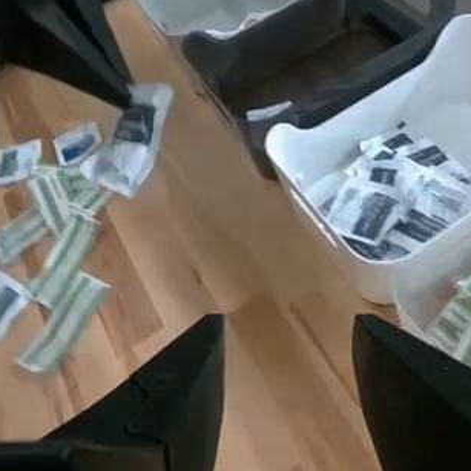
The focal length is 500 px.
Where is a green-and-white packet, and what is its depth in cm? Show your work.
Position in the image: (83, 298)
Edge pixels: (32, 372), (95, 277)
Size in the image = √((95 - 32)² + (372 - 277)²) = 114 px
Physical size ≈ 8.8 cm
Depth = focal length · physical size / size in the image = 500 · 8.8 / 114 = 38.6 cm
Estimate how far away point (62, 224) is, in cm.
45.0
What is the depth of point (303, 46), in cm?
49.1
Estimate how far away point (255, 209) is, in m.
0.419
